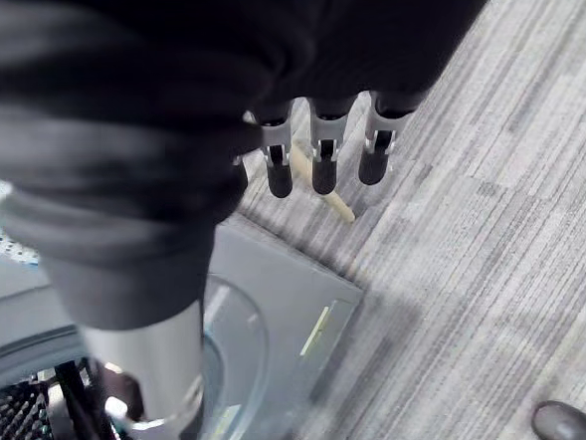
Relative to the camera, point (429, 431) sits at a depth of 491mm.
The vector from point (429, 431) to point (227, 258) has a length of 455mm.
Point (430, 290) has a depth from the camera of 562mm.
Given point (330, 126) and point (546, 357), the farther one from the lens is point (546, 357).
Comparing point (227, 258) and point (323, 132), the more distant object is point (227, 258).
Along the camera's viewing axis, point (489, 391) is 478mm out.
